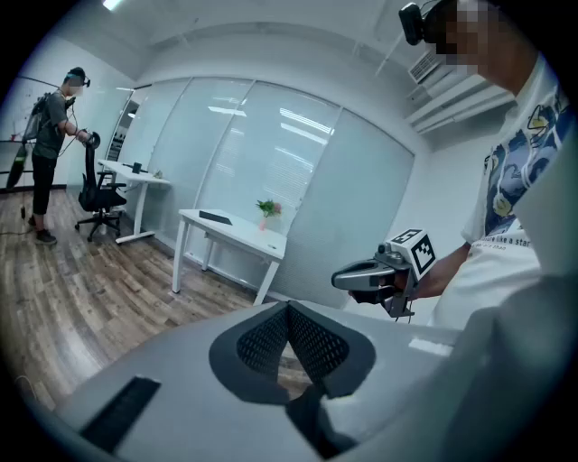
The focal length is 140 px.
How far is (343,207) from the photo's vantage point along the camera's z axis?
147.7 centimetres

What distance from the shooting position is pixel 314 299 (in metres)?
1.656

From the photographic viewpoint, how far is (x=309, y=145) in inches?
54.20

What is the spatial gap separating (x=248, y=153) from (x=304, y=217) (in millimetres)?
972

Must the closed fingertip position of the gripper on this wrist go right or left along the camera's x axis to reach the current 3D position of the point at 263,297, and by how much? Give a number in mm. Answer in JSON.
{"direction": "left", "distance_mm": 209}

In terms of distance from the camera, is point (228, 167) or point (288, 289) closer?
point (228, 167)

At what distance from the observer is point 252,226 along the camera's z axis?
4.304ft

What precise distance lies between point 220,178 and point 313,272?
5.190 ft

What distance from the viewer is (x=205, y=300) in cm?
114.7

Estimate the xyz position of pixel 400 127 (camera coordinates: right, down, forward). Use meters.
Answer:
(1.534, -1.426, 1.292)

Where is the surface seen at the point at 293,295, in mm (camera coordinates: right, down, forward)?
(59, 834, 1648)

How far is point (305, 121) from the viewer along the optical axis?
52.18 inches

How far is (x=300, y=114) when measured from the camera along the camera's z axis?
4.296 ft

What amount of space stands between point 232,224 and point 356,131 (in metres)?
1.749

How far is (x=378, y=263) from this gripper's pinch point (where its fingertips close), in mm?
182

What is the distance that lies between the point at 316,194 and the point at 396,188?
3.479 feet

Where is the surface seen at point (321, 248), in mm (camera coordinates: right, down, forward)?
(367, 209, 1547)

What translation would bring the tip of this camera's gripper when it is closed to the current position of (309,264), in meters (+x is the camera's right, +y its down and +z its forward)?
(0.229, 0.354, 1.470)

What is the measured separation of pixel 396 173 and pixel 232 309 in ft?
8.106

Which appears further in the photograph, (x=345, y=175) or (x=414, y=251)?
(x=345, y=175)

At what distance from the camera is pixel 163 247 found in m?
1.474

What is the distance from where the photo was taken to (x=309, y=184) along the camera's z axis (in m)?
1.448

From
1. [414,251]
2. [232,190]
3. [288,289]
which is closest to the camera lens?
[414,251]

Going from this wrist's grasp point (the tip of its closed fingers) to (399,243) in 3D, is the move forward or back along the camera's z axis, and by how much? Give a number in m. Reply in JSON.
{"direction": "forward", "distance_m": 0.090}

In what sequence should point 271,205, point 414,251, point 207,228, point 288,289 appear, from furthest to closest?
1. point 288,289
2. point 271,205
3. point 207,228
4. point 414,251

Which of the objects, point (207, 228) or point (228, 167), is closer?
point (207, 228)

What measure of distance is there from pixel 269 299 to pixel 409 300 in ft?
5.511
